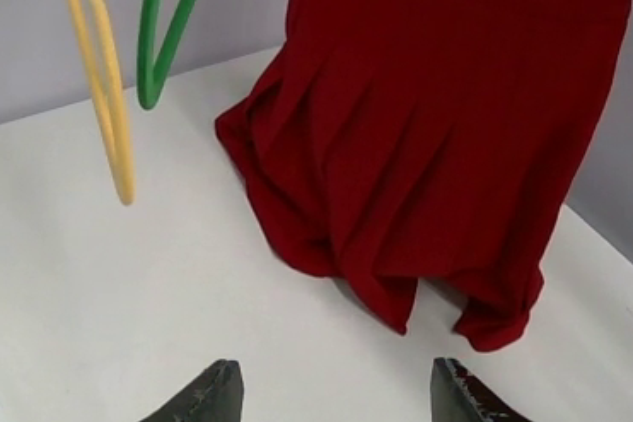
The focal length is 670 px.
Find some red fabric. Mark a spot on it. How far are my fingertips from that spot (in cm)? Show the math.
Where the fingertips would meet: pixel (335, 371), depth ~ 14.9 cm
Red fabric: pixel (408, 142), depth ~ 61.7 cm
Forward = object depth - fingertip depth = 61.7 - 14.9 = 46.8 cm
Right of the fingertips ~ 6.2 cm
Down from the fingertips ~ -15.6 cm
Straight-line distance = sqrt(forward**2 + right**2 + down**2) = sqrt(46.8**2 + 6.2**2 + (-15.6)**2) = 49.7 cm
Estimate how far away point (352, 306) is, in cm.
68.0
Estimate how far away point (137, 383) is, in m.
0.58
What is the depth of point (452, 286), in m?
0.69
